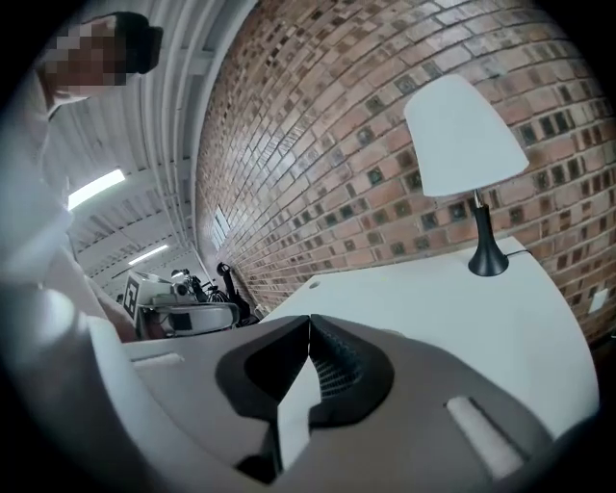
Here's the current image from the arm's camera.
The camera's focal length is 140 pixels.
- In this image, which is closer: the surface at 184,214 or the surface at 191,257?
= surface at 184,214
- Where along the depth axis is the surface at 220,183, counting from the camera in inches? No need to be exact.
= 43
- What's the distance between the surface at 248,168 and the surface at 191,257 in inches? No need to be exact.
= 145
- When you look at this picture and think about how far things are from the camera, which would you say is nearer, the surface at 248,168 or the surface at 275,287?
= surface at 248,168
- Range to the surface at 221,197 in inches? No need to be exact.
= 47
